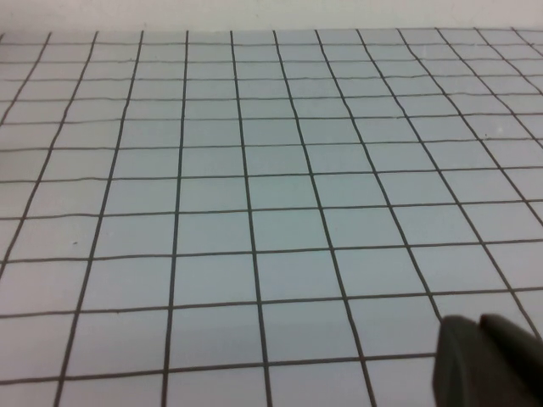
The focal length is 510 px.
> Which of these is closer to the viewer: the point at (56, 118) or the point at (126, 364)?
point at (126, 364)
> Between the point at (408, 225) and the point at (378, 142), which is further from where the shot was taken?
point at (378, 142)
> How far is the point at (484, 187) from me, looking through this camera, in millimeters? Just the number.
363
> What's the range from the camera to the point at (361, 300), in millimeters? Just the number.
280
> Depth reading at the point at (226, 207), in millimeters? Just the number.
331
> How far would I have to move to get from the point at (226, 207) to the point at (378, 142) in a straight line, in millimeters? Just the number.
142
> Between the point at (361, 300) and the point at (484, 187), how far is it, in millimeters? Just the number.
146
